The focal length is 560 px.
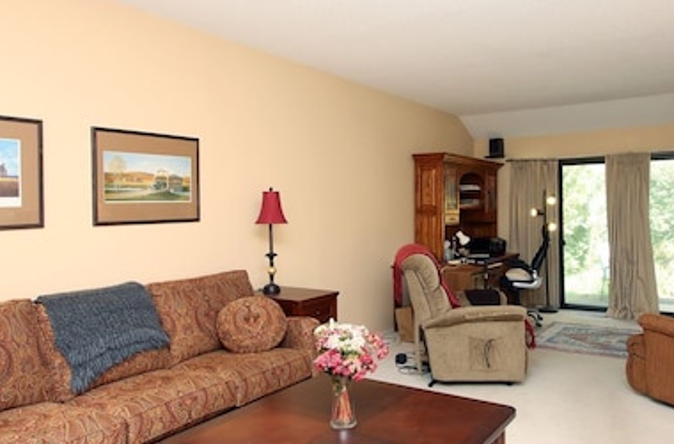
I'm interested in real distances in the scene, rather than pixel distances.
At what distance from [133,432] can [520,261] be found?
5317 millimetres

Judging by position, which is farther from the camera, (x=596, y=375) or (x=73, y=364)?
(x=596, y=375)

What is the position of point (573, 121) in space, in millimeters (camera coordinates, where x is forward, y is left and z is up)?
(6767, -2969, 1248)

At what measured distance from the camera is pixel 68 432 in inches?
92.4

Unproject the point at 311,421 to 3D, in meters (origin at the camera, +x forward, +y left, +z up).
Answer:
(2.25, 0.10, -0.81)

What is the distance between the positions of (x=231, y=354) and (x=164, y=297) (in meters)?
0.54

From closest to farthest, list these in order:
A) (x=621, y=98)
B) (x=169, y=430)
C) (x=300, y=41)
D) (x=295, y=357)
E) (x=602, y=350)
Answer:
(x=169, y=430) < (x=295, y=357) < (x=300, y=41) < (x=602, y=350) < (x=621, y=98)

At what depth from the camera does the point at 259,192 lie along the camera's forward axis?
4461mm

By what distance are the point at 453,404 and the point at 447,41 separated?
2.77 metres

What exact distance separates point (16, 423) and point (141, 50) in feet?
7.52

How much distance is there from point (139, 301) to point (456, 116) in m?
5.15

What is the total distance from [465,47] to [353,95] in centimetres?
147

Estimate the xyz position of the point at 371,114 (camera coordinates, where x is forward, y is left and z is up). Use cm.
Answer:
(570, -37, 109)

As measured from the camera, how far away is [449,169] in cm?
636

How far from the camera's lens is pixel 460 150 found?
7.39 meters

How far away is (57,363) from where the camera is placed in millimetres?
2824

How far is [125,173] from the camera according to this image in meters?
3.56

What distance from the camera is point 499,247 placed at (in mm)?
6545

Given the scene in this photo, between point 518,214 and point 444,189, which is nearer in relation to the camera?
point 444,189

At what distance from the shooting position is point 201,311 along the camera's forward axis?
3.60m

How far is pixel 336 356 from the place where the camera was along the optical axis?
214 centimetres

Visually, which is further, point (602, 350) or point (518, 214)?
point (518, 214)

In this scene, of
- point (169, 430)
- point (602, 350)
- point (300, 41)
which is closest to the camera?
point (169, 430)
